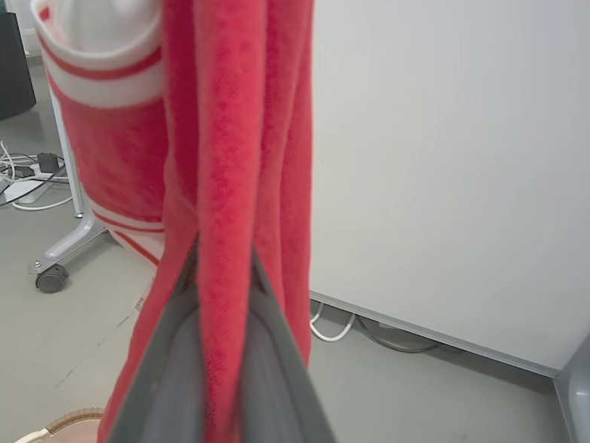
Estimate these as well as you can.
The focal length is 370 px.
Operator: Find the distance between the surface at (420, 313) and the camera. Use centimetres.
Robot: 66.6 centimetres from the camera.
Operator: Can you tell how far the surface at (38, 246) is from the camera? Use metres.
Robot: The camera is 0.835 metres from the surface at (38, 246).
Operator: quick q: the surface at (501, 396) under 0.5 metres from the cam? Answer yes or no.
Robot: No.
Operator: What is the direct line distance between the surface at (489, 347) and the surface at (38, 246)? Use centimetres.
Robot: Just about 98.1 centimetres.
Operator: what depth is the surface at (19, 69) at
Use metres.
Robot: Maybe 1.586 metres.
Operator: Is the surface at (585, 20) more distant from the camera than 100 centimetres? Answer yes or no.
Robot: No.
